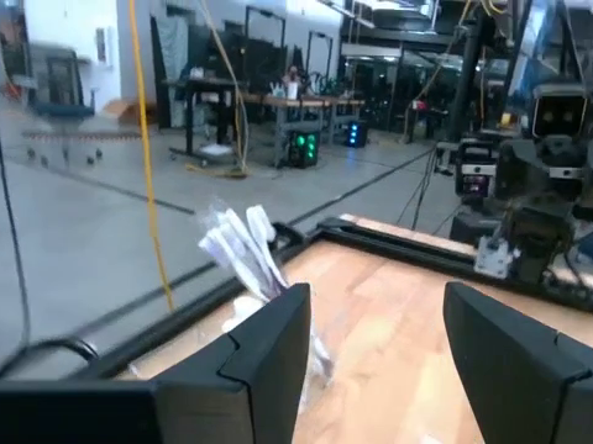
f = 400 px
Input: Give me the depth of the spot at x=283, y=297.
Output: Somewhere near 10 cm.
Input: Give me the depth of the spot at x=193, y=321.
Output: Somewhere near 47 cm.
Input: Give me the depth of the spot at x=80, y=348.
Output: Somewhere near 130 cm.
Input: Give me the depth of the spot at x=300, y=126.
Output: Somewhere near 472 cm.
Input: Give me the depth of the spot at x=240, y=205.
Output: Somewhere near 340 cm.
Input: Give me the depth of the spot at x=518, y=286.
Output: Somewhere near 60 cm.
